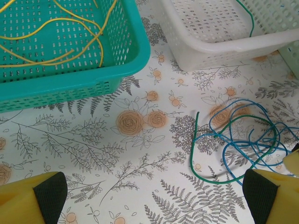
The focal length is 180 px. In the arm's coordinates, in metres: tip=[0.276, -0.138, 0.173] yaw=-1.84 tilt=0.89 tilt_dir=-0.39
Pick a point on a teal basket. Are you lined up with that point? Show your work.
Teal basket: at (94, 79)
Spot straight below the gripper: (135, 189)
Error right in the picture ≈ -0.050 m
Error up in the picture ≈ 0.093 m
Picture right, in the arm's axes = (cos(yaw), sin(yaw)) = (cos(-1.84), sin(-1.84)) = (-0.266, -0.964)
Picture up, in the arm's axes = (-sin(yaw), cos(yaw)) = (0.964, -0.266)
Move = error right × picture right + error up × picture up = -0.050 × (-0.266, -0.964) + 0.093 × (0.964, -0.266) = (0.103, 0.023) m
Goal = tip + move = (0.276, -0.138) + (0.103, 0.023) = (0.379, -0.115) m
Distance to move = √(0.103² + 0.023²) = 0.106 m
Lined up (within 0.02 m)? 0.106 ≥ 0.02, so no
